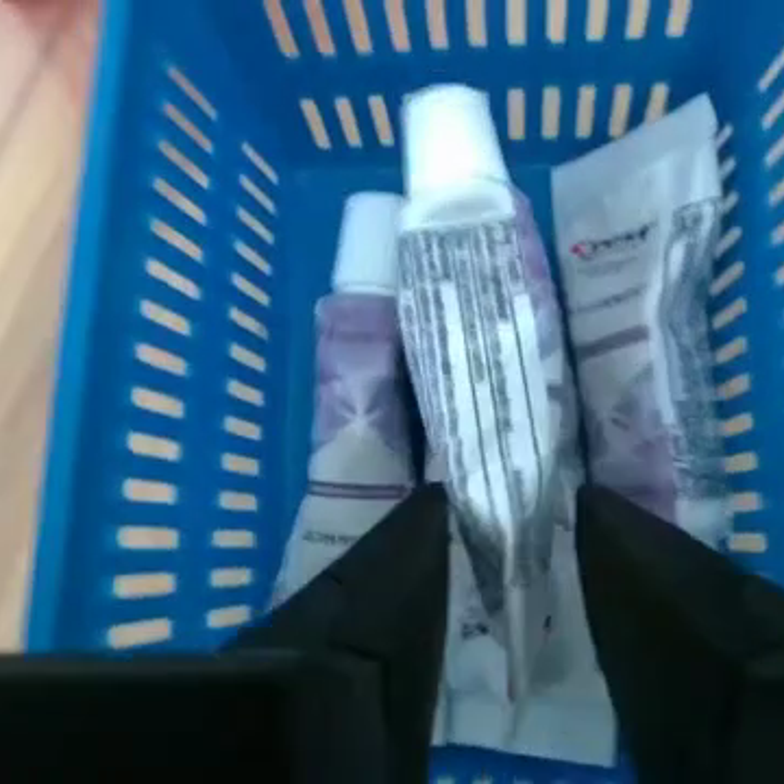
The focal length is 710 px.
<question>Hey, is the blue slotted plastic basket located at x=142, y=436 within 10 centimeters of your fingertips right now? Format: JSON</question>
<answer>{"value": true}</answer>
